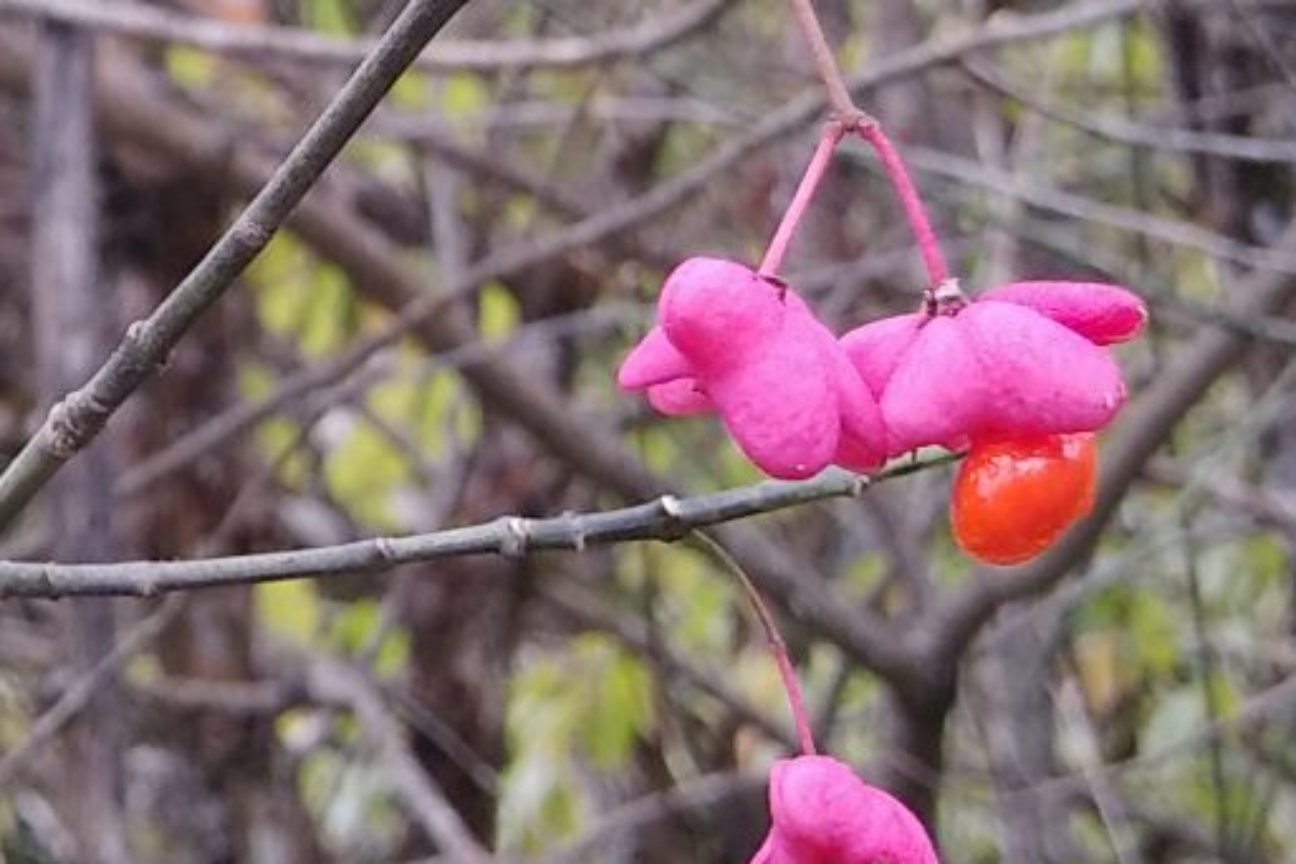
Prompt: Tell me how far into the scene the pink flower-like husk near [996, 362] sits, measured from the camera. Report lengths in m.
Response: 0.153

